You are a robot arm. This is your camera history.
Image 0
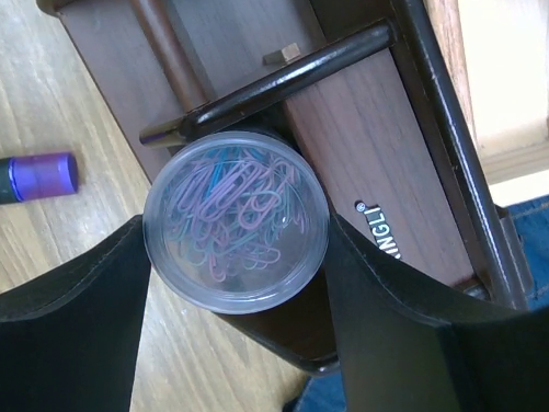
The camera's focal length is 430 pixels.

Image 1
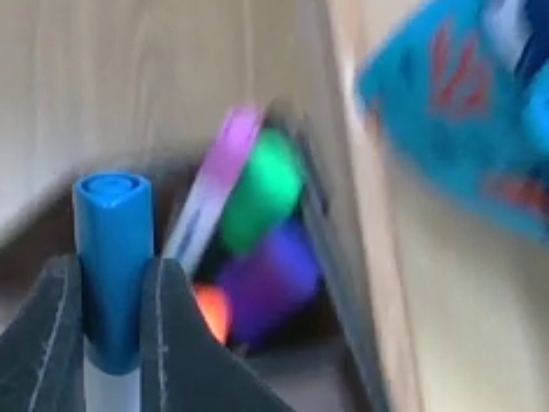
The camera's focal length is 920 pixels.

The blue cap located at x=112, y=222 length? 31 millimetres.
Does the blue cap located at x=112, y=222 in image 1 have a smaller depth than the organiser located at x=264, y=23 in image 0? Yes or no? Yes.
